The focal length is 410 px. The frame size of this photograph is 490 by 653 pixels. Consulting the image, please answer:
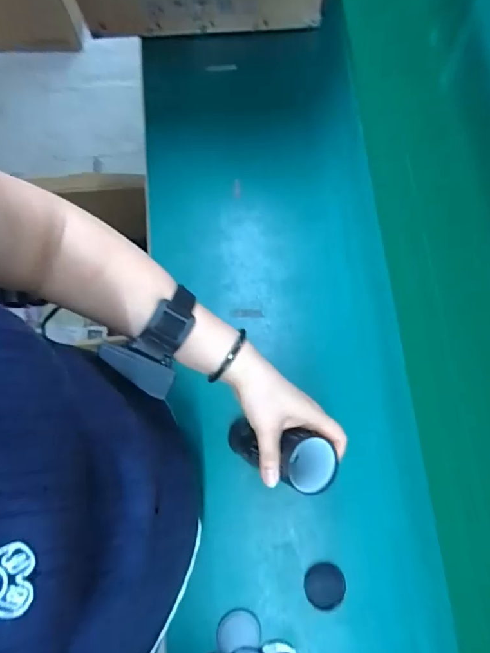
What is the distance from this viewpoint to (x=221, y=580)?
0.49m

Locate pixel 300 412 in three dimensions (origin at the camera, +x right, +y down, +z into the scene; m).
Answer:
(0.054, 0.084, 0.382)

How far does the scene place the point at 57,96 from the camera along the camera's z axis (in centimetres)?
174.2

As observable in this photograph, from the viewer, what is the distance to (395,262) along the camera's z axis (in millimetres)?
836

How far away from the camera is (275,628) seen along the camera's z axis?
464 mm

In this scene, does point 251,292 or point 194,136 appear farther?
point 194,136

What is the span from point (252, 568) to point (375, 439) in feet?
0.94

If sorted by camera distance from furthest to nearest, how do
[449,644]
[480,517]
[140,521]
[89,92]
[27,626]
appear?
[89,92]
[480,517]
[449,644]
[140,521]
[27,626]

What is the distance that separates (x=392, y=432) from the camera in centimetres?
65.4

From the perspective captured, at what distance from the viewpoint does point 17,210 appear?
0.973ft

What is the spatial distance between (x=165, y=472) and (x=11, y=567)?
196 mm

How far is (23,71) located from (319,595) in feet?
6.62

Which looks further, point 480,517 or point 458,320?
point 458,320

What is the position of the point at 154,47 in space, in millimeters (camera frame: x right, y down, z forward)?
(-146, -465, 741)

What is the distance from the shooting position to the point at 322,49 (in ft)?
2.34

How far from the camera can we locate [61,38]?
1.68 metres

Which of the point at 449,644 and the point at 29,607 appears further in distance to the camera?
the point at 449,644

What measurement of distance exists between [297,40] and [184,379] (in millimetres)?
617

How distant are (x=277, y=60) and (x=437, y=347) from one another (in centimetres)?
56.7

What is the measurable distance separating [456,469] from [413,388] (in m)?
0.14

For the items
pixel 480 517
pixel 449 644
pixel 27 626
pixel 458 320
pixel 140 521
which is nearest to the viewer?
pixel 27 626

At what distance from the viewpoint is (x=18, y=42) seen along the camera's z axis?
5.618 feet

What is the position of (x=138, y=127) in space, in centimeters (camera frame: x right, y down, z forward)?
(-41.1, -78.4, 174.2)
